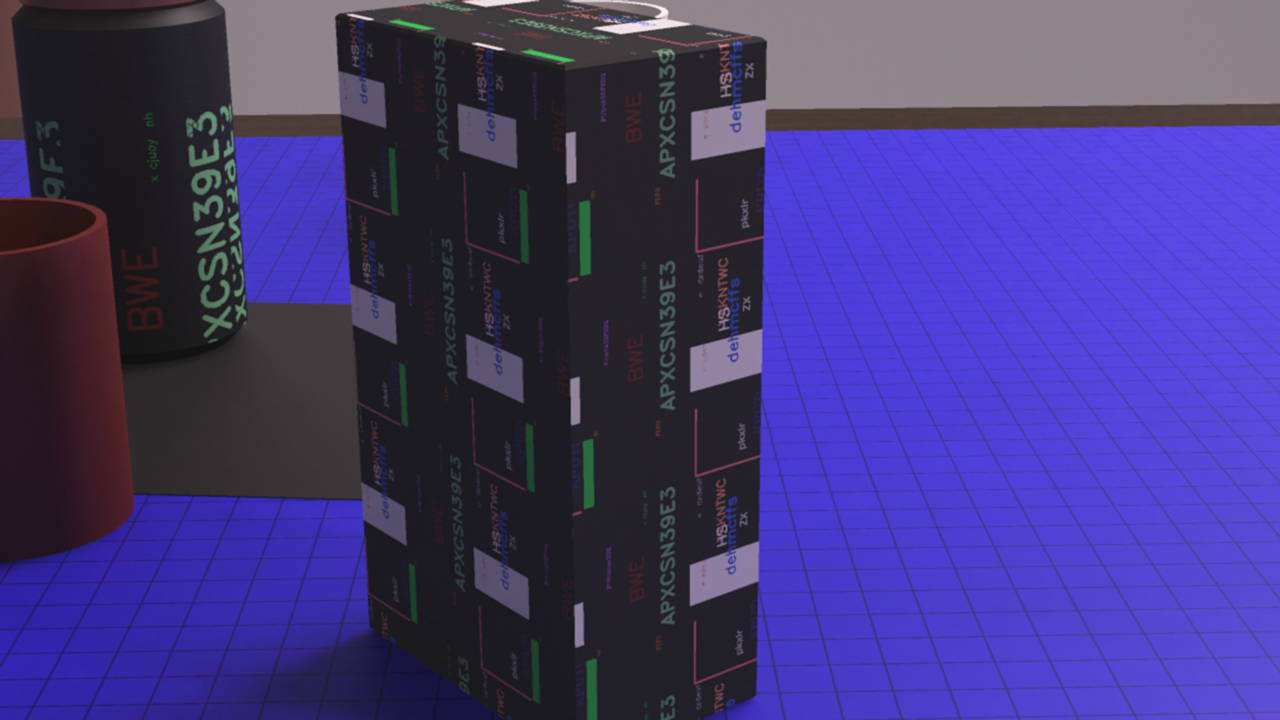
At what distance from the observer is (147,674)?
0.504 meters

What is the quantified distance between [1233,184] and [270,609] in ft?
2.108

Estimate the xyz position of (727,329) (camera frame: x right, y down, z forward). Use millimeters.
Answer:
(20, -7, 451)

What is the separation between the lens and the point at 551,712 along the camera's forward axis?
0.461 metres

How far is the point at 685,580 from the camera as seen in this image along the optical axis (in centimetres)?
46.3

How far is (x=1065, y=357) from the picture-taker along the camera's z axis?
74.3 centimetres

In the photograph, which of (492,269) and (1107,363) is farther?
(1107,363)

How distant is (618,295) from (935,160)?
0.662 meters

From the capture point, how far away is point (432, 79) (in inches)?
17.50

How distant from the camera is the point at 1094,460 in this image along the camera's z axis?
64.2 cm

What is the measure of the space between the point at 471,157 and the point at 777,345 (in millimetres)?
336

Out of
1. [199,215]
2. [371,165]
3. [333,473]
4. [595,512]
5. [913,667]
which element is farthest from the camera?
[199,215]

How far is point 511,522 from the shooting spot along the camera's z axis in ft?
1.500

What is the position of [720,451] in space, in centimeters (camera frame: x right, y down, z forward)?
(1.9, 2.2, 46.0)

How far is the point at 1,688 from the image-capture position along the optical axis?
0.497 m

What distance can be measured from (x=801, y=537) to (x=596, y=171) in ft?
0.664

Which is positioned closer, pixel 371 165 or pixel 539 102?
pixel 539 102

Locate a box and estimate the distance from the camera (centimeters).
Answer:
(559, 349), 42.6 centimeters
